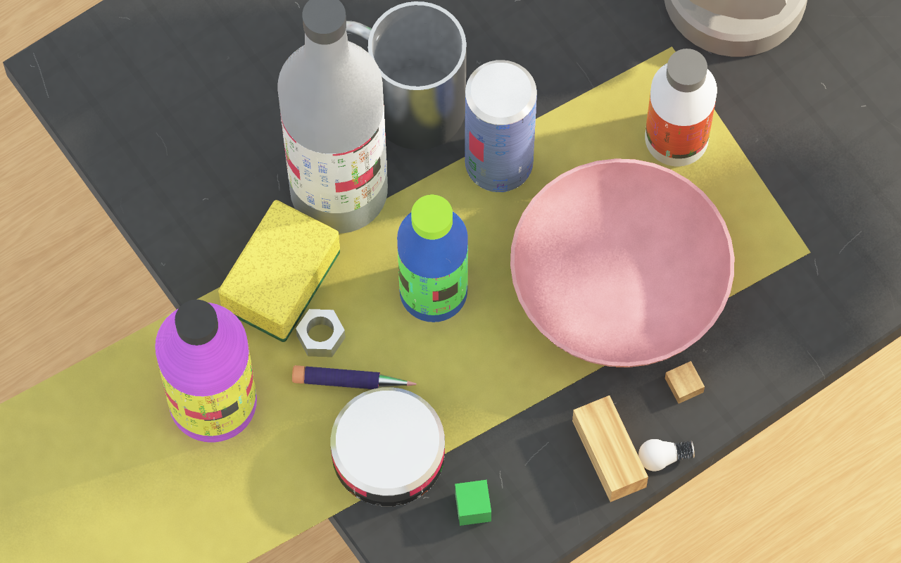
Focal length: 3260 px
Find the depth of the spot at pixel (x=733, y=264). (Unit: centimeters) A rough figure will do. ~246cm.
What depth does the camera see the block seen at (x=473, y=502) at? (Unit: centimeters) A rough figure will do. ~241cm.
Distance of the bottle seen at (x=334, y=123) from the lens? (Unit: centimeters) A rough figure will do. ~234cm.
